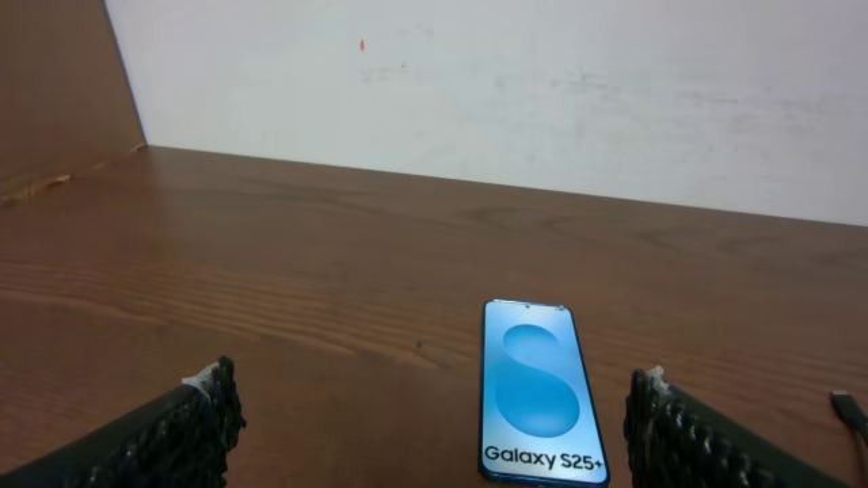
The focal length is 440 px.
<question>How far does the phone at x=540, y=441 sit to either side of the jaws?</question>
<answer>Right: 63 mm.</answer>
<question>How far in front of the tool tip does the phone sit along the tool axis, ignoring sideways offset?</question>
<answer>115 mm.</answer>
